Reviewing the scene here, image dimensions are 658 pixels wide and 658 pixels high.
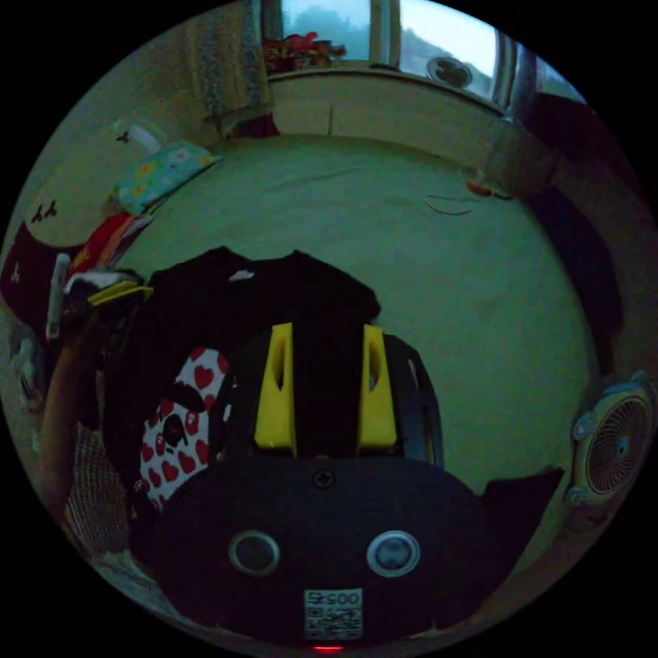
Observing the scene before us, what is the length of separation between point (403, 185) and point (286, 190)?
0.44 m

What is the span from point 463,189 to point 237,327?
1062mm

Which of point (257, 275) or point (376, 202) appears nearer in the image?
point (257, 275)

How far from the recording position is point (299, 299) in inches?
13.93

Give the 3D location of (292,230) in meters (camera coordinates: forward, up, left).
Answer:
(0.454, 0.270, 0.100)

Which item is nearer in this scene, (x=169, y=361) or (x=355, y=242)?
(x=169, y=361)

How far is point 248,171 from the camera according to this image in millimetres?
675

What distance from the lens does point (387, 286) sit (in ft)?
1.23

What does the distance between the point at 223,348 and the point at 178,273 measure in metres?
0.29

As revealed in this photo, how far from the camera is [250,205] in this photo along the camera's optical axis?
1.711 feet

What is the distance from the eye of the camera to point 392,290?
37.0 cm

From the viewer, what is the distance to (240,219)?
0.49 metres

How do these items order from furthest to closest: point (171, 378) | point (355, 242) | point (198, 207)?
point (198, 207), point (355, 242), point (171, 378)

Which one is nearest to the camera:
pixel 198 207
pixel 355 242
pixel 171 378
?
pixel 171 378

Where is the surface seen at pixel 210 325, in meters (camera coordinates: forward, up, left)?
(0.347, 0.017, 0.244)

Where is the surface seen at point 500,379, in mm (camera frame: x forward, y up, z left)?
(285, -89, -336)

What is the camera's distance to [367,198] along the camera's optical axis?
0.53 metres

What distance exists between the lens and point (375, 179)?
59.6 centimetres

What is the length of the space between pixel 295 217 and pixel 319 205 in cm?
9.3

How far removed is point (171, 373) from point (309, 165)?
0.94 meters

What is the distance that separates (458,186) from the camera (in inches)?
24.27

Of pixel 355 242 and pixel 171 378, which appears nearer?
pixel 171 378

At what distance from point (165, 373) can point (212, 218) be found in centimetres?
51.0
